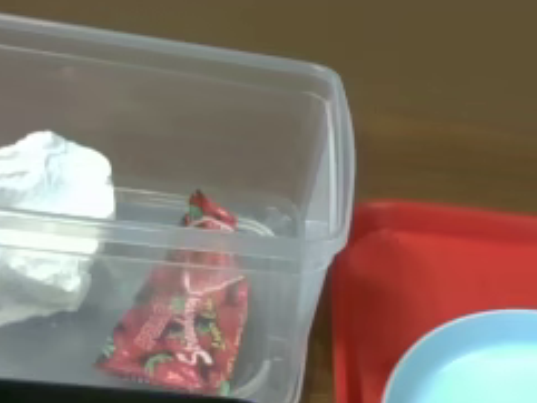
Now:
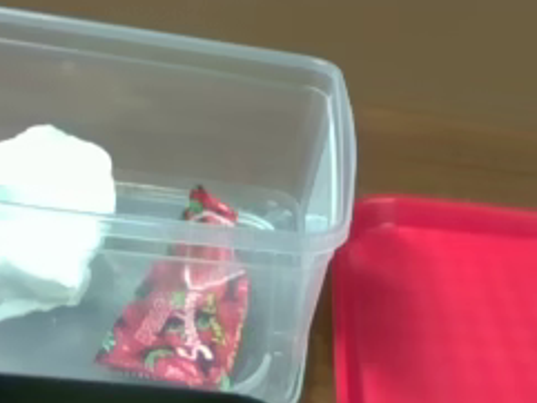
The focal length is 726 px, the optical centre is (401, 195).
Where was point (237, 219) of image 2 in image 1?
[236, 224]
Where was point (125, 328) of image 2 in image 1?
[125, 333]
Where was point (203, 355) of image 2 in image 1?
[203, 360]
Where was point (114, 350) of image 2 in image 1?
[114, 355]
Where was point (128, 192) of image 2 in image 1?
[127, 198]
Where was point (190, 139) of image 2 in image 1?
[190, 144]
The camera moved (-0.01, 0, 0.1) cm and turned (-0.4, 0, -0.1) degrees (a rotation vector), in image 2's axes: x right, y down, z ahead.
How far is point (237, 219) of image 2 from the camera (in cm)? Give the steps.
Same point in image 1: (236, 224)
Lens distortion: small
Without the rotation = (236, 224) rotated by (0.4, 0, 0.1) degrees = (236, 219)
Shift in x = 236 − 237 = -1 px, too small to triangulate
Estimated depth ≈ 41.8 cm
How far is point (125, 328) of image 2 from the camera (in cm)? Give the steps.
Same point in image 1: (125, 333)
Lens distortion: small
Without the rotation = (125, 333) rotated by (0.4, 0, 0.1) degrees = (125, 327)
Shift in y = 327 − 328 = -1 px, too small to triangulate
Estimated depth ≈ 32.1 cm
